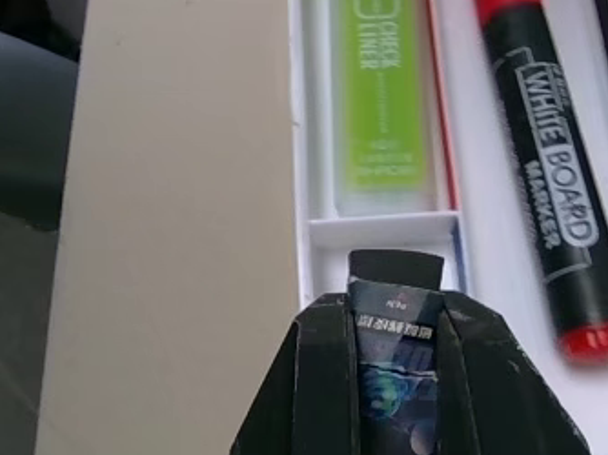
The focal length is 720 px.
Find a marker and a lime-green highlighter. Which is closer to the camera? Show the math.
Marker: pixel (590, 306), depth ≈ 16.0 cm
Lime-green highlighter: pixel (379, 59), depth ≈ 18.8 cm
Depths: 16.0 < 18.8
Answer: marker
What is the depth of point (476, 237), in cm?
18.0
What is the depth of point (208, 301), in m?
0.18
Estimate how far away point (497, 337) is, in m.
0.10
